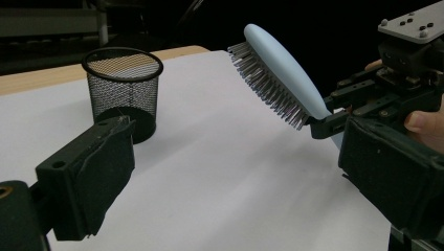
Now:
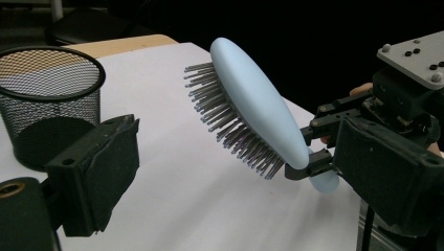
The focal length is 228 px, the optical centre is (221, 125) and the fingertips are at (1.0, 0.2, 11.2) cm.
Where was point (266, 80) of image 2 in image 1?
[285, 50]
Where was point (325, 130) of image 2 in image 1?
[344, 99]
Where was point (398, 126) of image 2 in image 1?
[407, 84]
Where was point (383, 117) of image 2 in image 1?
[394, 80]
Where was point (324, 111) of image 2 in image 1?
[342, 85]
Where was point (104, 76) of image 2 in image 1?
[162, 66]
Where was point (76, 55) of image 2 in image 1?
[139, 55]
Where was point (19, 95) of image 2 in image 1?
[103, 76]
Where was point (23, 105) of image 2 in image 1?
[106, 84]
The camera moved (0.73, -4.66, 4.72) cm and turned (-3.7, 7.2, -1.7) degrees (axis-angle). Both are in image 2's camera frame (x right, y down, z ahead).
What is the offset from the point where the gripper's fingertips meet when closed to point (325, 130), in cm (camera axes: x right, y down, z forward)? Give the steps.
In image 1: (344, 99)
Lens distortion: small
Without the rotation = (344, 99) rotated by (3.7, -7.2, 1.7) degrees = (311, 89)
Parallax in y = 89 - 130 = -41 px
Pixels from centre = 89 - 125 = -36 px
Depth = (focal length * move down - pixels from centre * move ahead) / parallax = (228 * (-4.66) - (-36) * 4.72) / (-41) = (-1062.48 - (-169.92)) / (-41) = -892.56 / (-41) = 21.8 cm
Right of the camera = (x - centre x) * depth / focal length = (325 - 221) * 21.8 / 228 = 9.9 cm
Down from the camera = (y - centre y) * depth / focal length = (130 - 125) * 21.8 / 228 = 0.5 cm
From the fingertips = (right, down, depth) - fingertips = (9.9, 0.5, 21.8) - (1.0, 0.2, 11.2) = (8.9, 0.3, 10.6) cm
Would closing now pinch that exact spot? no
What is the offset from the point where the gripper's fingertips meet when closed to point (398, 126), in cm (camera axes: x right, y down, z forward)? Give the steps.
In image 1: (407, 84)
Lens distortion: small
Without the rotation = (407, 84) rotated by (3.7, -7.2, 1.7) degrees = (367, 78)
Parallax in y = 78 - 126 = -48 px
Pixels from centre = 78 - 125 = -47 px
Depth = (focal length * move down - pixels from centre * move ahead) / parallax = (228 * (-4.66) - (-47) * 4.72) / (-48) = (-1062.48 - (-221.84)) / (-48) = -840.64 / (-48) = 17.5 cm
Right of the camera = (x - centre x) * depth / focal length = (398 - 221) * 17.5 / 228 = 13.6 cm
Down from the camera = (y - centre y) * depth / focal length = (126 - 125) * 17.5 / 228 = 0.1 cm
From the fingertips = (right, down, depth) - fingertips = (13.6, 0.1, 17.5) - (1.0, 0.2, 11.2) = (12.6, -0.1, 6.3) cm
Would closing now pinch that exact spot? no
